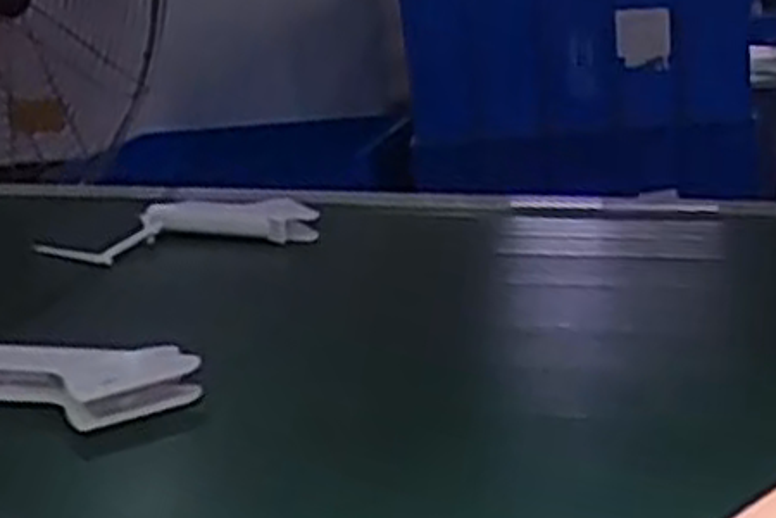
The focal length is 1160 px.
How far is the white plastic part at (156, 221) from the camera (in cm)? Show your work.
Endpoints: (32, 247), (320, 212)
Real size ≈ 24.2 cm
Size in pixels = √((320 - 32)² + (247 - 212)²) = 290 px
Distance = focal length × real size / size in pixels = 1160 × 24.2 / 290 = 96.8 cm
